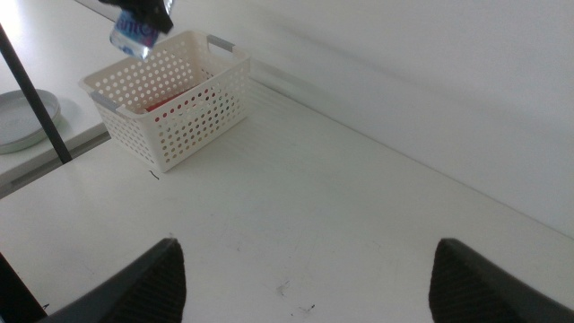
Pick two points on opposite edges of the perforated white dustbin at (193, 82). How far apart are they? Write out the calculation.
Real size ≈ 30.0 cm
Opposite edges: (109, 134), (243, 52)
Size in the image = √((243 - 109)² + (134 - 52)²) = 157 px
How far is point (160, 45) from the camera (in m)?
0.807
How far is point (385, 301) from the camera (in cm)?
57.2
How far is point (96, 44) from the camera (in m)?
1.098
